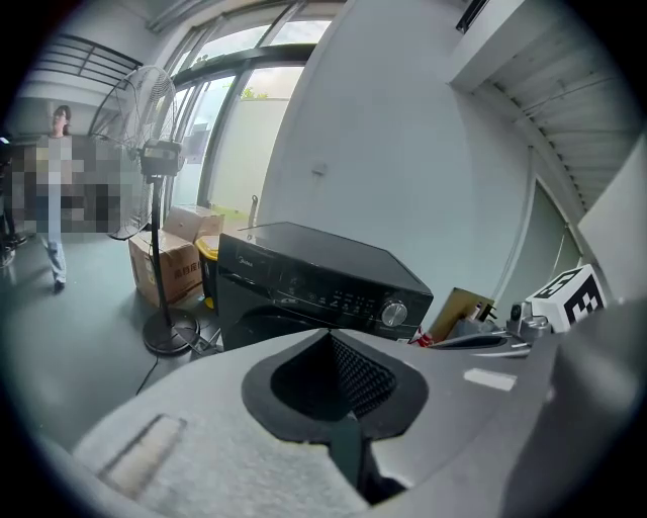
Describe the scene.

A wide fisheye view shows an indoor space with white walls, tall windows and a grey floor. A black front-control appliance with a silver knob sits in the middle, with a standing fan and cardboard boxes to its left. A person stands in the background at the far left, and a black-and-white patterned marker is on the right.

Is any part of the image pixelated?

Yes, an area on the left.

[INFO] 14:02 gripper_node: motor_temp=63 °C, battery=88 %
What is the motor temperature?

63 °C

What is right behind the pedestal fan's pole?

Cardboard boxes.

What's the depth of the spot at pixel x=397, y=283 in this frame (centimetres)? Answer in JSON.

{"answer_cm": 35.0}

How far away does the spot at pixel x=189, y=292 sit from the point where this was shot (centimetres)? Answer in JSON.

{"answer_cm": 103.1}

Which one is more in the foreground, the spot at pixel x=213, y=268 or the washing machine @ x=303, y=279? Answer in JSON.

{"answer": "washing machine @ x=303, y=279"}

